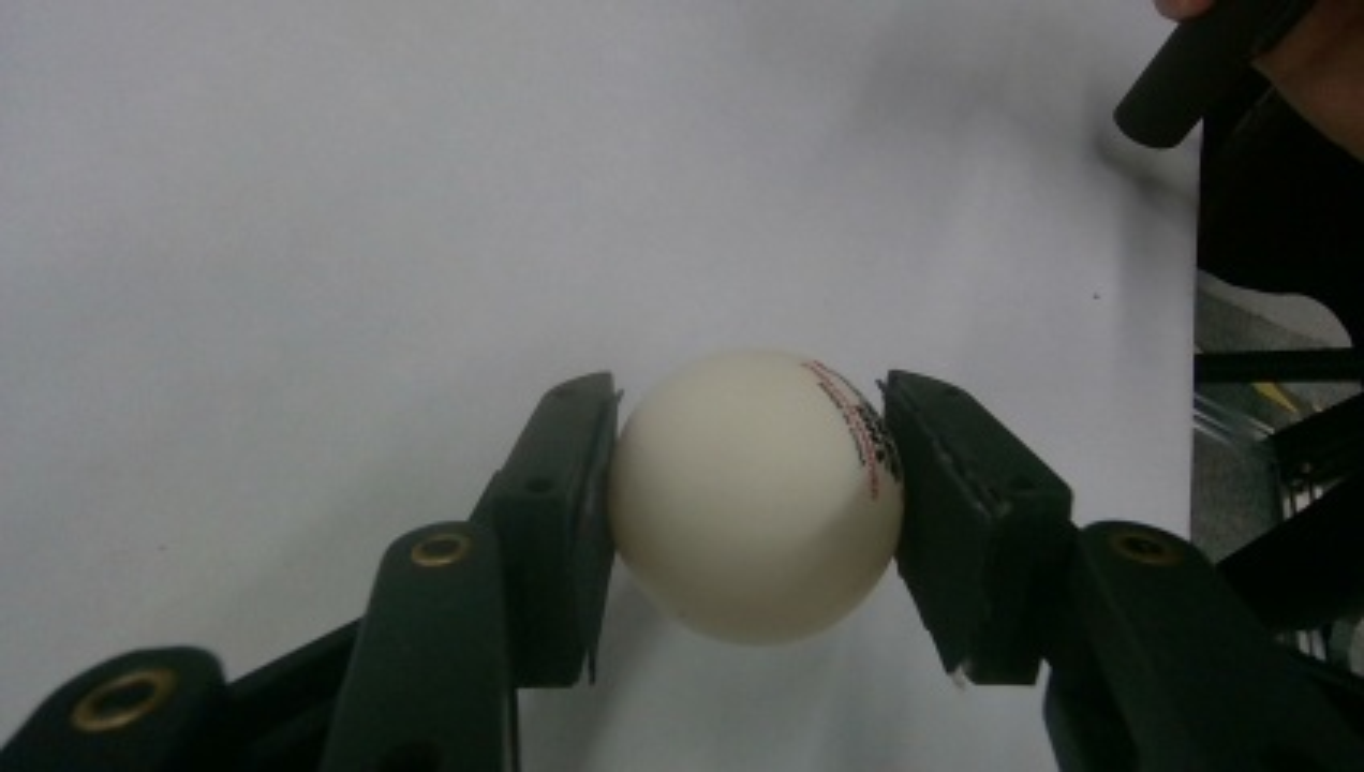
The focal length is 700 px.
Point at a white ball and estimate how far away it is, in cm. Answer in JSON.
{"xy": [754, 506], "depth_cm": 6.9}
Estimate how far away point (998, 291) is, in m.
0.200
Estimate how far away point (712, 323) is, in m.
0.167
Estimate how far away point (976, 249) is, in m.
0.207
